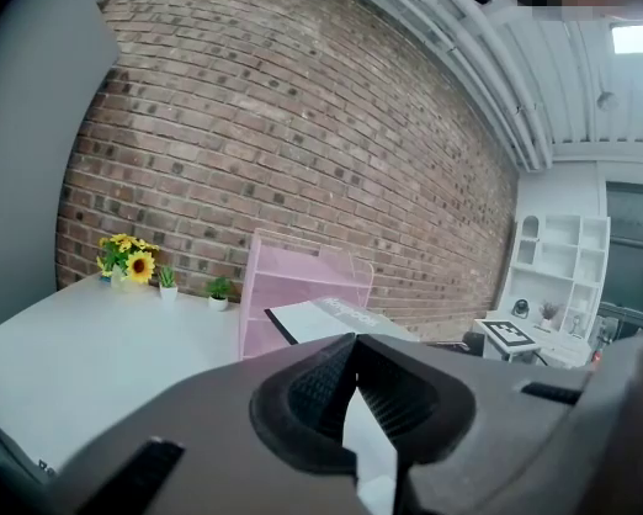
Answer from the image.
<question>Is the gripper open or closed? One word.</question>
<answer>Closed</answer>
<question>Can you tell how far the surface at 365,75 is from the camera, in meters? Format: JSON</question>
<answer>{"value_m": 0.618}</answer>
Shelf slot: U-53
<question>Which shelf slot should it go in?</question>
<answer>U-53</answer>
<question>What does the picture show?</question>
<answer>A gripper holds a white item in front of a pink desktop shelf on a white table, with sunflowers and small potted plants by a brick wall.</answer>
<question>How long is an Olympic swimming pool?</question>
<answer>50 metres</answer>
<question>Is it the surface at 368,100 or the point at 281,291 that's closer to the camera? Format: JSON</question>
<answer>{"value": "point at 281,291"}</answer>
